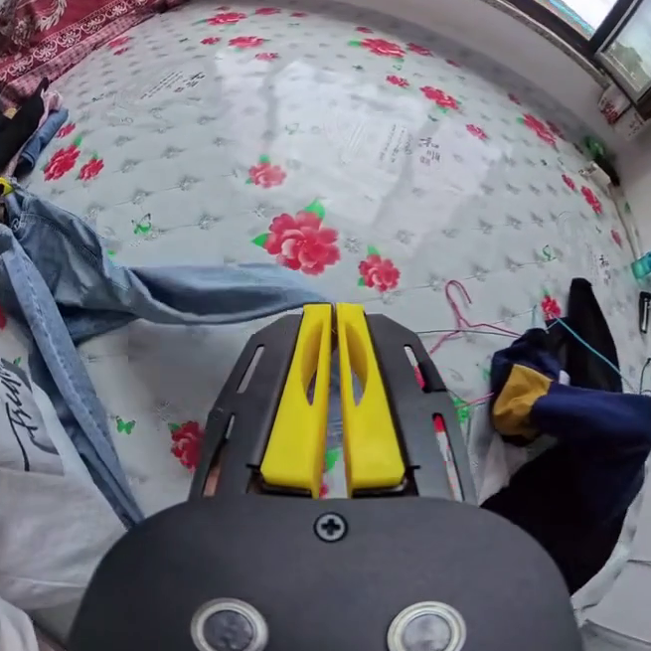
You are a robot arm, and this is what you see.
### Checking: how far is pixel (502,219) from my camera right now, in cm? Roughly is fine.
56 cm or so.

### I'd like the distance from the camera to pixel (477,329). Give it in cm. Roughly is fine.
Pixel (477,329) sits about 48 cm away.

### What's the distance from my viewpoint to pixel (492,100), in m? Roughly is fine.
Approximately 0.71 m.

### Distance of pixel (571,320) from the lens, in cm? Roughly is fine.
I'd say 51 cm.

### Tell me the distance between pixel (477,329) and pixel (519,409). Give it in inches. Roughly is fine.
The distance is about 7 in.

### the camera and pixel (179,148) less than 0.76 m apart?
yes

